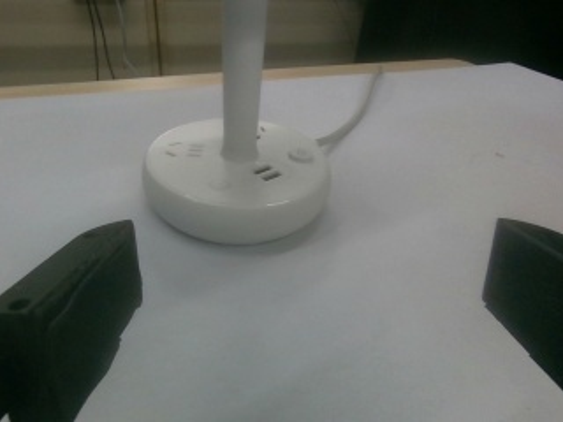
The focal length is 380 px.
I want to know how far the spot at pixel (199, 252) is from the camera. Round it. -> 21cm
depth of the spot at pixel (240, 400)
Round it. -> 14cm
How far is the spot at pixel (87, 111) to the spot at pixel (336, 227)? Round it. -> 25cm
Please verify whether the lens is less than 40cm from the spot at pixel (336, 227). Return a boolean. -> true
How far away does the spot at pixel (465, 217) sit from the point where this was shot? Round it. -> 26cm
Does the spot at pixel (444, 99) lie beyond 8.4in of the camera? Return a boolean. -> true
